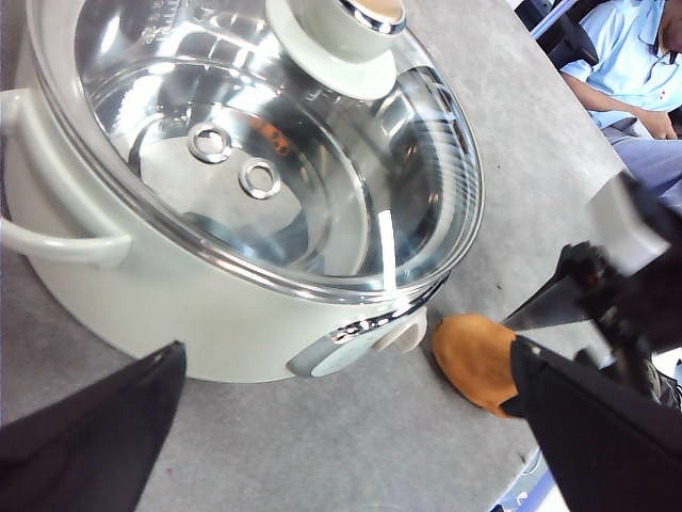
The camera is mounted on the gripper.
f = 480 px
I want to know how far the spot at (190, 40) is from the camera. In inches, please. 11.5 in
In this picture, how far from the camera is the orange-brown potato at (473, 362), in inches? 14.4 in
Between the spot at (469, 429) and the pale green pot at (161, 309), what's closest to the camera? the pale green pot at (161, 309)
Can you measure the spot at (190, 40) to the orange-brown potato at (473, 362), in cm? 29.2 cm
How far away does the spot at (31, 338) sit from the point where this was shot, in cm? 25.8 cm
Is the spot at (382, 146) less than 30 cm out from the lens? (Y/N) N
